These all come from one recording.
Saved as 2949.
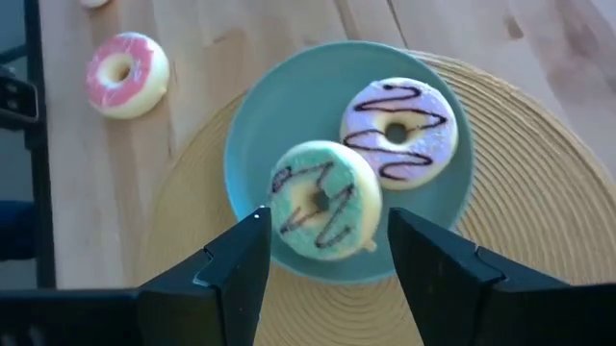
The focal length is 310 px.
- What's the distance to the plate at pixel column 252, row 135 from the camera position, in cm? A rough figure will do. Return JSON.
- {"result_cm": 26}
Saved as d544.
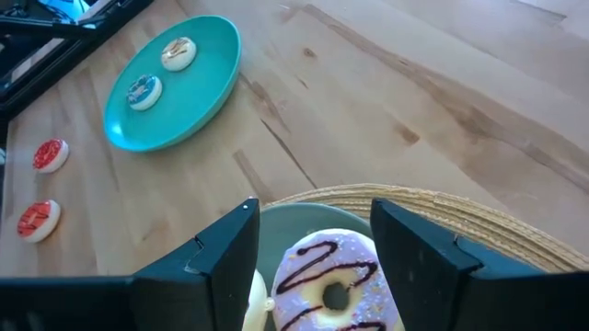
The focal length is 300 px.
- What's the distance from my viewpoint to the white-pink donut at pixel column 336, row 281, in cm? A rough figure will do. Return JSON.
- {"result_cm": 18}
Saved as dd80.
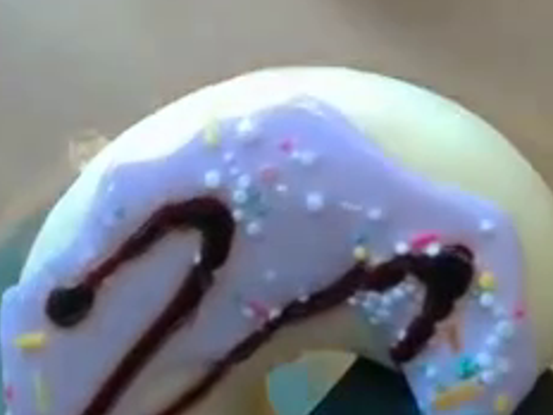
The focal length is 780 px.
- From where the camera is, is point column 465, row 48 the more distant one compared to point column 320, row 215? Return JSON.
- {"result": true}
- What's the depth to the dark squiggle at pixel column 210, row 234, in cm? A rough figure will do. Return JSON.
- {"result_cm": 9}
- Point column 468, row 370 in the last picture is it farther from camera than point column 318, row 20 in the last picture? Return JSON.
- {"result": false}
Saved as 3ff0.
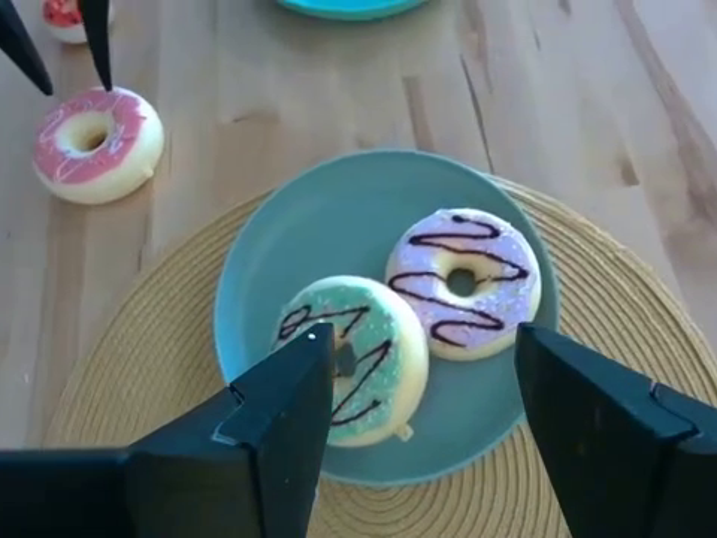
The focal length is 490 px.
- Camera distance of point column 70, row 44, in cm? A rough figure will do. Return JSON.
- {"result_cm": 39}
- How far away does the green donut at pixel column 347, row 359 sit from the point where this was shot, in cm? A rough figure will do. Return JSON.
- {"result_cm": 23}
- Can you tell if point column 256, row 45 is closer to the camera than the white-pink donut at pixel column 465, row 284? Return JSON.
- {"result": false}
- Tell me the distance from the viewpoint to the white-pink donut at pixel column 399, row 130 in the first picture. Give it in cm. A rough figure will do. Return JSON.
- {"result_cm": 23}
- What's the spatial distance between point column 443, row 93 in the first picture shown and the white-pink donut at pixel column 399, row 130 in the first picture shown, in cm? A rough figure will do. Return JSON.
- {"result_cm": 4}
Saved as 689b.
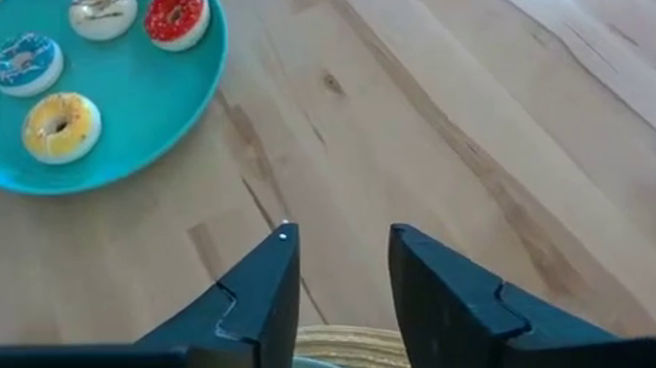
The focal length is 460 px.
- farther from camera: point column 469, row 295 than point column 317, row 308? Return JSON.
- {"result": false}
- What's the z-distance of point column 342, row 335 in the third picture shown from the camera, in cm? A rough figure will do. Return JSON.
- {"result_cm": 9}
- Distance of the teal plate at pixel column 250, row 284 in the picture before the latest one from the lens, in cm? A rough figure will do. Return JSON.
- {"result_cm": 29}
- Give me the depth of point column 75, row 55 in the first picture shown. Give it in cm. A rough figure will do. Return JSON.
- {"result_cm": 33}
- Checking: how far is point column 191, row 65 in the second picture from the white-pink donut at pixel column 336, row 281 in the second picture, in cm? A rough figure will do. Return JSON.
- {"result_cm": 32}
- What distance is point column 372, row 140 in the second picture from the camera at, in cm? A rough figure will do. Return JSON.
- {"result_cm": 25}
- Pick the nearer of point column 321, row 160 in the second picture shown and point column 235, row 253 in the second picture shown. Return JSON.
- {"result": "point column 235, row 253 in the second picture shown"}
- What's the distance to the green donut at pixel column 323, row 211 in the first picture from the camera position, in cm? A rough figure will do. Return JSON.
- {"result_cm": 21}
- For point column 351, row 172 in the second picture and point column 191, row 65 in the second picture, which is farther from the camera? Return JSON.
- {"result": "point column 191, row 65 in the second picture"}
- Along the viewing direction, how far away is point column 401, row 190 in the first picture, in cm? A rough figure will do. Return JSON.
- {"result_cm": 23}
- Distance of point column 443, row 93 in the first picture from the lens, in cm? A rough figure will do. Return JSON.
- {"result_cm": 23}
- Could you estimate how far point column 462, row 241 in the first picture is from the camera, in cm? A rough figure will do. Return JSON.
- {"result_cm": 8}
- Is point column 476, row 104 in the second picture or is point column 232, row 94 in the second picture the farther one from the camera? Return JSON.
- {"result": "point column 232, row 94 in the second picture"}
